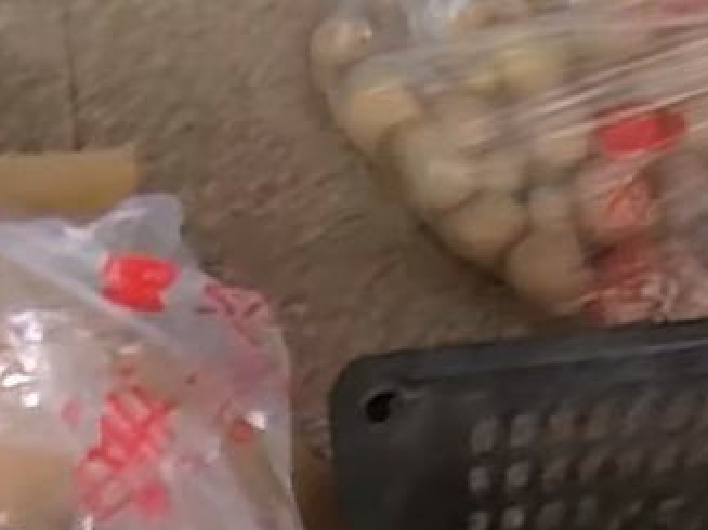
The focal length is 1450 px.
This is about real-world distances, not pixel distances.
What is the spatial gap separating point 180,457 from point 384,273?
1.715 ft

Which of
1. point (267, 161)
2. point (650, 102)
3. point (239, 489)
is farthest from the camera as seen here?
point (267, 161)

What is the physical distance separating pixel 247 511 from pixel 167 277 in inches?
4.05

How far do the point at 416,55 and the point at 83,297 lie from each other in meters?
0.52

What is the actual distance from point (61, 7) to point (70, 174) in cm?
56.7

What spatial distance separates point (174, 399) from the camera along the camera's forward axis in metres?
0.54

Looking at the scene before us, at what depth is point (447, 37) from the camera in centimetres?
106.4

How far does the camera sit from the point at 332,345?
3.303 feet

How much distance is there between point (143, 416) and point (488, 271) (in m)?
0.46

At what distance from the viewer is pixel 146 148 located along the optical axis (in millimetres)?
1102

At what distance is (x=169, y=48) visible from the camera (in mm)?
1181

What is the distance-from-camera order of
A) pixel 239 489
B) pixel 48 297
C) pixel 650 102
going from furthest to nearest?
pixel 650 102, pixel 48 297, pixel 239 489

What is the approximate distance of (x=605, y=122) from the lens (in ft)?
3.27

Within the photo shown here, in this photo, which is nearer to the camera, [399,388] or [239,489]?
[239,489]

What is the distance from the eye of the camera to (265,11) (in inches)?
47.01

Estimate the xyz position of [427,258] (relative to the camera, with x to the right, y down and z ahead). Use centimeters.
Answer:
(5.3, -0.5, 105.3)

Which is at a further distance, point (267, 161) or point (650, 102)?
point (267, 161)

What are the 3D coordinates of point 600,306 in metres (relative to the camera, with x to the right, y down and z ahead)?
(0.163, 0.027, 0.949)

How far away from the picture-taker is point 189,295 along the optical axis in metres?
0.57

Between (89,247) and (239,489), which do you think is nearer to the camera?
(239,489)

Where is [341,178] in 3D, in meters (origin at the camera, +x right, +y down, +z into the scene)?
(-0.009, -0.065, 1.099)

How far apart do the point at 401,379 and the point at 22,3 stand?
71.1cm

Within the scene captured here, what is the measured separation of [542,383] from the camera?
0.64 meters
